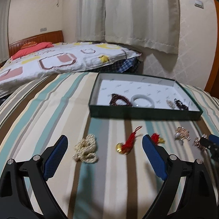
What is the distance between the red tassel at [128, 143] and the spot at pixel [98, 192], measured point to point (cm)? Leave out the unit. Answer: 9.8
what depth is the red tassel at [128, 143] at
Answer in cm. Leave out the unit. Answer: 17.6
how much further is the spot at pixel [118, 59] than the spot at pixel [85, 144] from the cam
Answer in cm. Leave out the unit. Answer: 63.2
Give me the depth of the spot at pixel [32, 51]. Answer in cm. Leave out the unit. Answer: 127.6
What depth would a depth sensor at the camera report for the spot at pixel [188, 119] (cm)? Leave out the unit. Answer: 23.5
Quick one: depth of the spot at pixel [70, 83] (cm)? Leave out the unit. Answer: 35.8
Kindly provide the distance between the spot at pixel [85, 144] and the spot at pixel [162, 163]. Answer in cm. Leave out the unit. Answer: 12.7
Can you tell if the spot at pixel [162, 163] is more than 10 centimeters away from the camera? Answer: No
